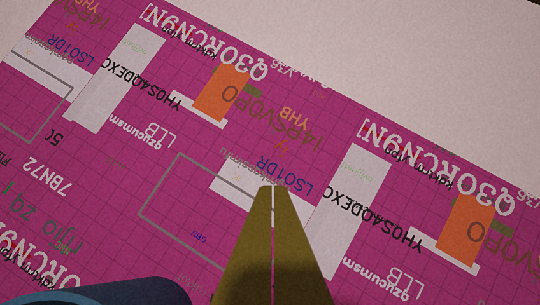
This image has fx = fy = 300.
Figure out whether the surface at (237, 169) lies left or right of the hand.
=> left
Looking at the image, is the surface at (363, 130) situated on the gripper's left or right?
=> right
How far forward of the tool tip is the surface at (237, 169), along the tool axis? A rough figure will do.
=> approx. 8cm
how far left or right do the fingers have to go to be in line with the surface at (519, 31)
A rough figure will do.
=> 19cm to the right
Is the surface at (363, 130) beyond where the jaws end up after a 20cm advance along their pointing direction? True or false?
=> false
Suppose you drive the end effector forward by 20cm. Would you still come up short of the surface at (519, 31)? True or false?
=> false
